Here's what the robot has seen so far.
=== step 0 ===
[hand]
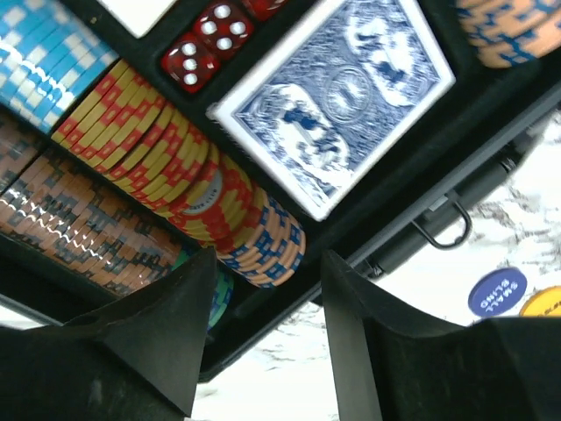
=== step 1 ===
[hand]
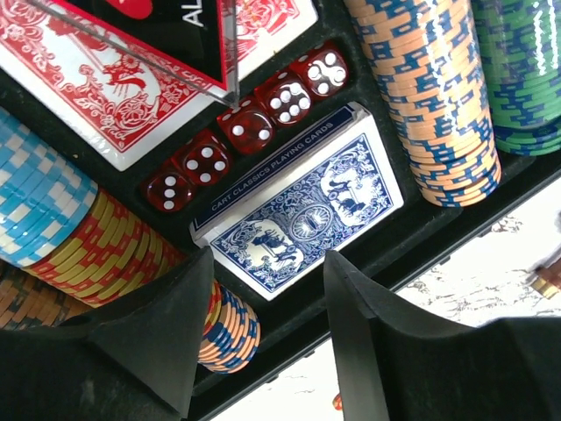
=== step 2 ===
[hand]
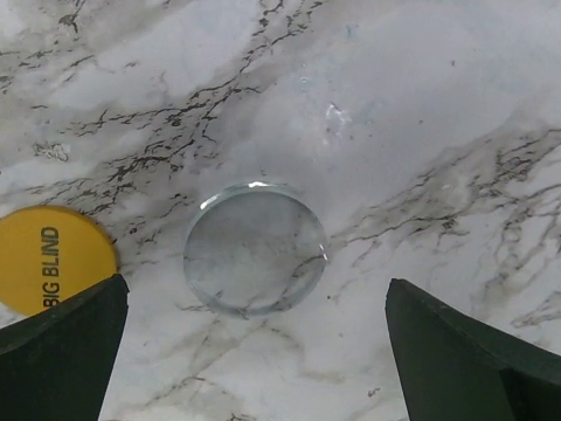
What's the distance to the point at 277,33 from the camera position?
15.7 centimeters
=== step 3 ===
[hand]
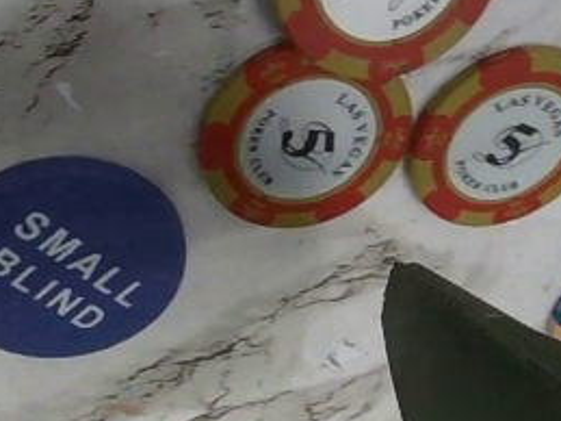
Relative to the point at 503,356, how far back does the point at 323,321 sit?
8.9 centimeters
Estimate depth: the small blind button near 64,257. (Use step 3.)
15.7 centimeters
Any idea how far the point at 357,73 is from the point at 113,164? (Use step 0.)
10.1 centimeters
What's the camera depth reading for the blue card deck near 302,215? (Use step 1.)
15.4 centimeters
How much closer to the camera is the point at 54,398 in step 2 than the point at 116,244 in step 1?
2.6 centimeters
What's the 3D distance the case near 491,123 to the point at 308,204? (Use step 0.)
8.6 centimeters
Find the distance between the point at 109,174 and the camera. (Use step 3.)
15.0 centimeters
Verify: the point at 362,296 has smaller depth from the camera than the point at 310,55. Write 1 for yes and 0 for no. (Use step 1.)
1
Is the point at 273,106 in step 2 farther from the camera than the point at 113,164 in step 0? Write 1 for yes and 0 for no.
1
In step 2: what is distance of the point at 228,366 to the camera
20.7 centimeters
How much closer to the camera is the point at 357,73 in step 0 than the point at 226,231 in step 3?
3.0 centimeters
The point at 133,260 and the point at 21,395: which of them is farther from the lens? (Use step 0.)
the point at 133,260
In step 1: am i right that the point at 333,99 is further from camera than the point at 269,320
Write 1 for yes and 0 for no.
0
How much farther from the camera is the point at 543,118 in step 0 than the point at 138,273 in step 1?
2.1 centimeters
